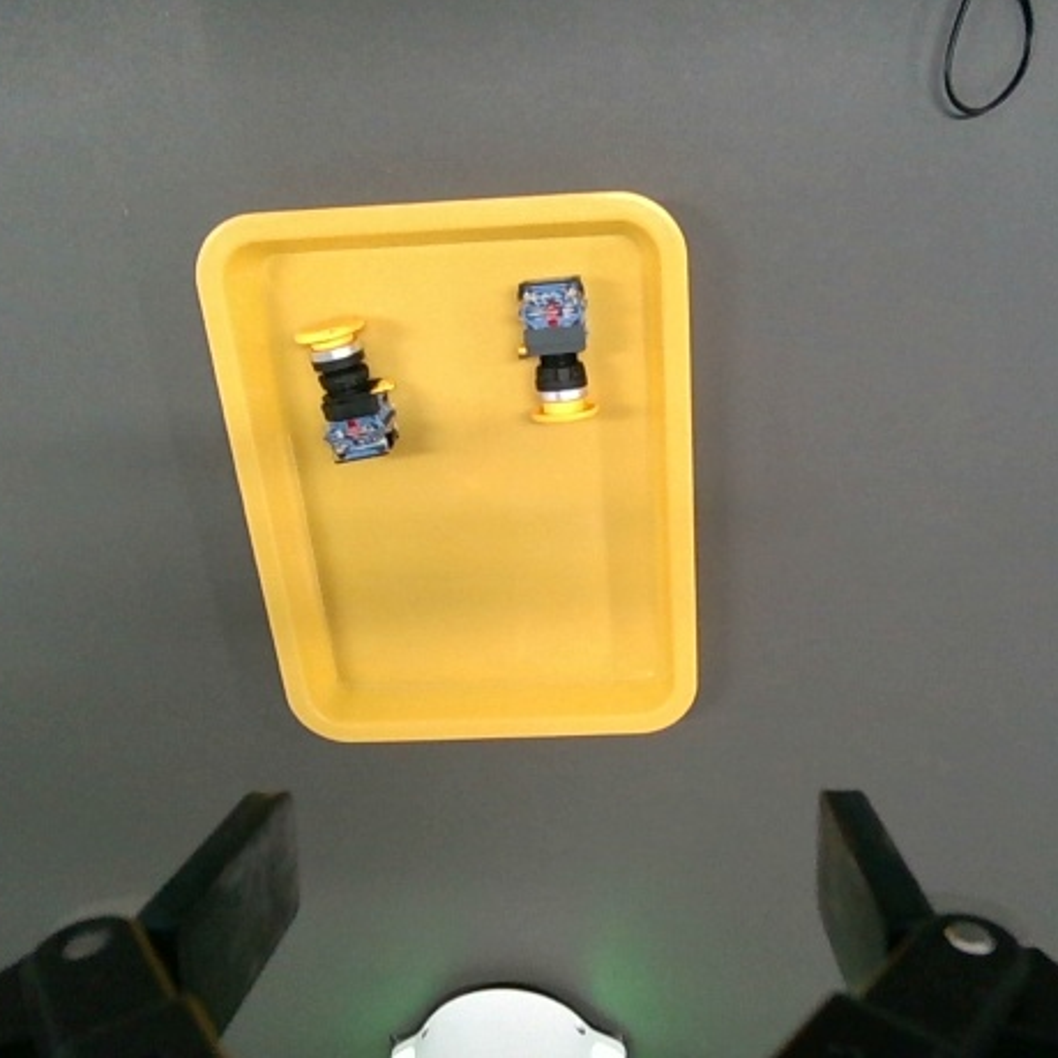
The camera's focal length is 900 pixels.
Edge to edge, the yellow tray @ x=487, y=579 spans 26.5 cm.
